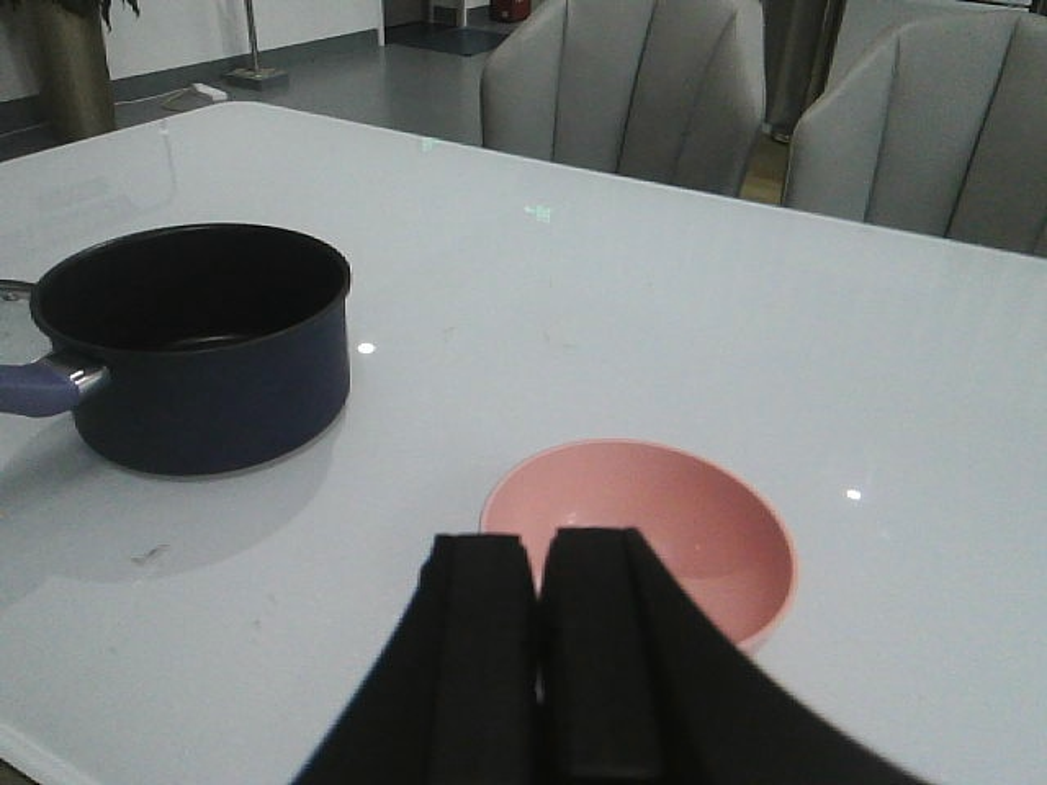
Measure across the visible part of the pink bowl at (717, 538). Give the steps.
Real size ~ 13.2 cm
Edges: (499, 482), (795, 576)
Size in the image = sqrt((795 - 499)**2 + (576 - 482)**2) = 311 px
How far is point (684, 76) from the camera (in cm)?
132.2
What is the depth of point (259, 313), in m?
0.575
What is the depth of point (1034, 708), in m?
0.353
